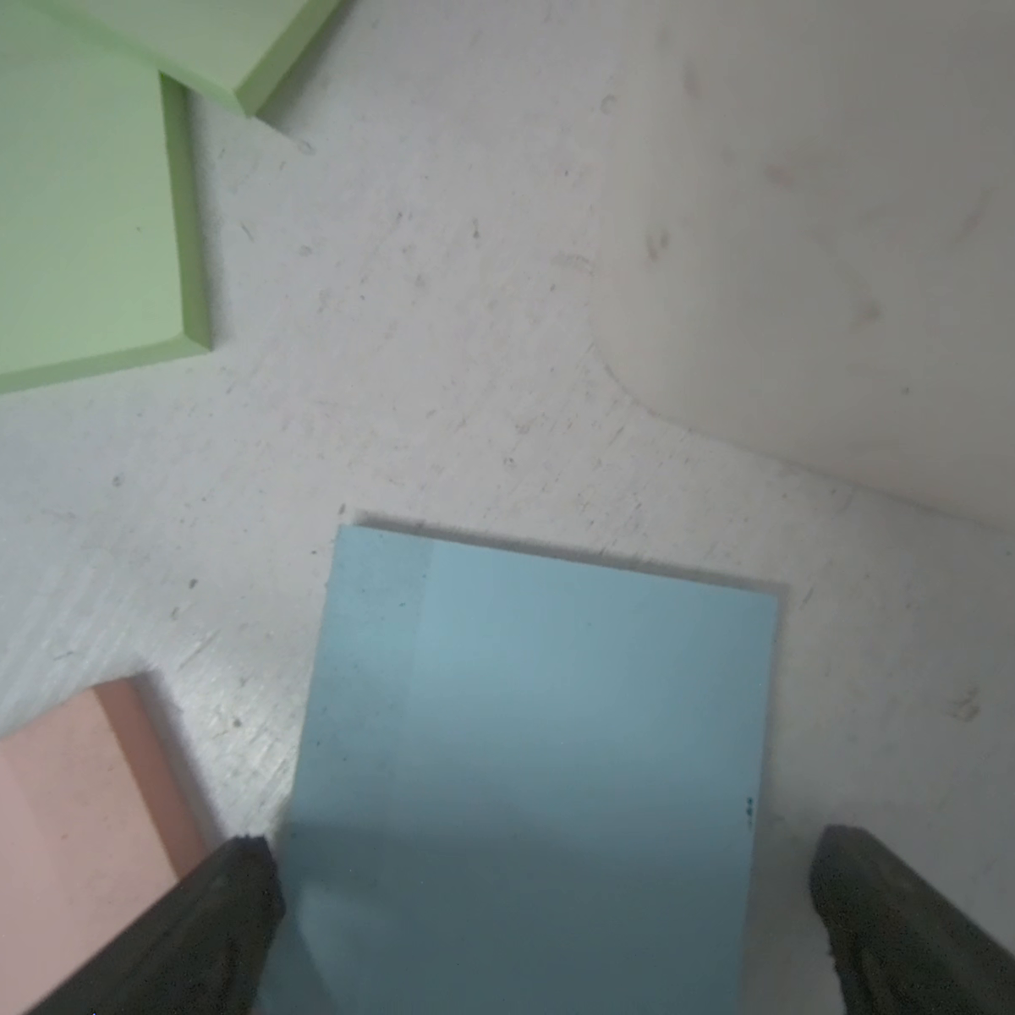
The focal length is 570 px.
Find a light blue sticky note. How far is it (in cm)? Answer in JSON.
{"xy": [519, 833], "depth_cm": 9.6}
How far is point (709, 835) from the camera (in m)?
0.095
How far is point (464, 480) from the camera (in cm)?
10.3
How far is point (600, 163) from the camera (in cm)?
10.8
